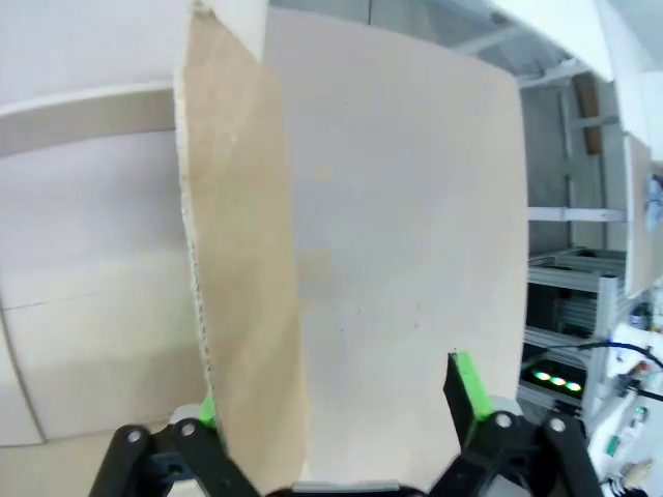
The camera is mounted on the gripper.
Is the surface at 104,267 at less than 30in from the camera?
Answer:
yep
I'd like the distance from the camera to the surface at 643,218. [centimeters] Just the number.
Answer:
101.7
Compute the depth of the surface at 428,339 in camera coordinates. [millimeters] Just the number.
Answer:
425
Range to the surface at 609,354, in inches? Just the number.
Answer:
42.0
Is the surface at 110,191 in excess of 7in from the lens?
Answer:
yep
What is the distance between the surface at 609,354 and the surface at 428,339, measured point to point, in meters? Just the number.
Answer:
1.132
